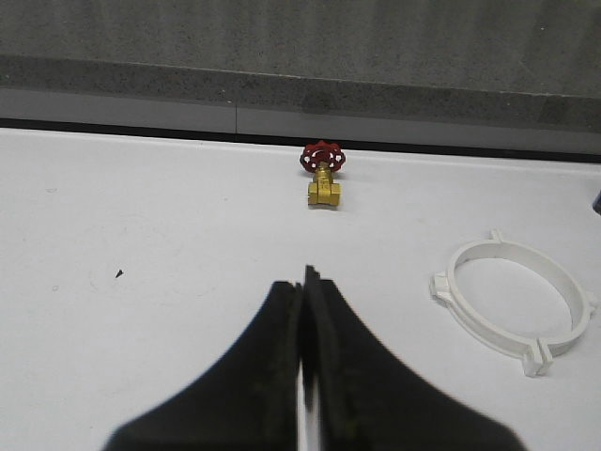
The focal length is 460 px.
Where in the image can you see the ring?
(514, 304)

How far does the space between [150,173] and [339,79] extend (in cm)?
24.2

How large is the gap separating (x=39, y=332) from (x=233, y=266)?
0.527 feet

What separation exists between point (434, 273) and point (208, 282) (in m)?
0.212

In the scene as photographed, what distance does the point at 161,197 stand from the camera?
1.623ft

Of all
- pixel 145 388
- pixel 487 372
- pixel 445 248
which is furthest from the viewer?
pixel 445 248

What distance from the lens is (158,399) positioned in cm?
32.7

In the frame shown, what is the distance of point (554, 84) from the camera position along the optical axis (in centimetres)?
55.5

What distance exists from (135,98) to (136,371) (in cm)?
33.4

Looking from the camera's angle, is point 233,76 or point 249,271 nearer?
point 249,271

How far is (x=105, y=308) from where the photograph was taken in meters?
0.382

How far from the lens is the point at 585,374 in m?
0.367

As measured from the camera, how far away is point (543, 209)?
52.6 centimetres

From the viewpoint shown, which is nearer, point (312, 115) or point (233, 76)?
point (233, 76)

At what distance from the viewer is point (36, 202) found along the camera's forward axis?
474 mm

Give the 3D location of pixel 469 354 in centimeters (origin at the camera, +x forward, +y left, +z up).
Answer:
(37.5, -13.6, -12.1)

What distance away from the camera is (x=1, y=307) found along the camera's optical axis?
375 mm

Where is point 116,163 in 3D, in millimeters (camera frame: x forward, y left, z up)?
(535, 213, 48)
